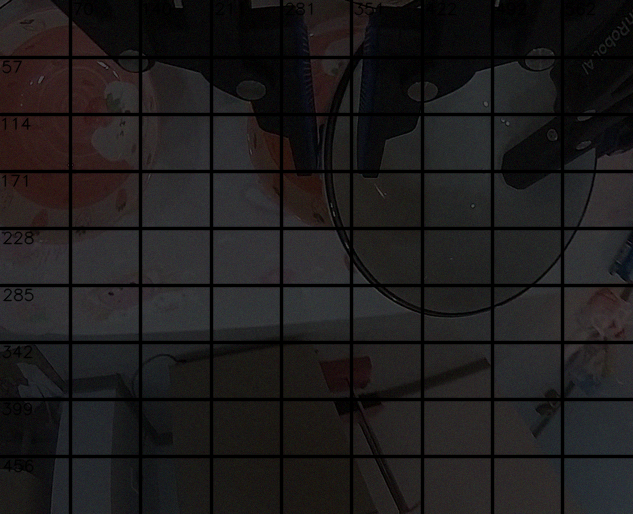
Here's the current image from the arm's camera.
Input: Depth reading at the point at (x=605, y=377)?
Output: 2.11 meters.
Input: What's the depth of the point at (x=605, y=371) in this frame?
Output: I'd say 2.09 meters.
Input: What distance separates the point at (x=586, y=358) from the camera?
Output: It's 2.14 meters away.
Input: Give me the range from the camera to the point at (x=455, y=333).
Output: I'd say 1.63 meters.
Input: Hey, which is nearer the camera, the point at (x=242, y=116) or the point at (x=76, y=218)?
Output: the point at (x=76, y=218)
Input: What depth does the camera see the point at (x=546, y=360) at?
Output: Around 2.13 meters.
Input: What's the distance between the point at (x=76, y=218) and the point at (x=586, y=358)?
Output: Approximately 2.91 meters.
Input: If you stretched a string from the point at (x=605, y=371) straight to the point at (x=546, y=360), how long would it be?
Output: ~0.57 meters
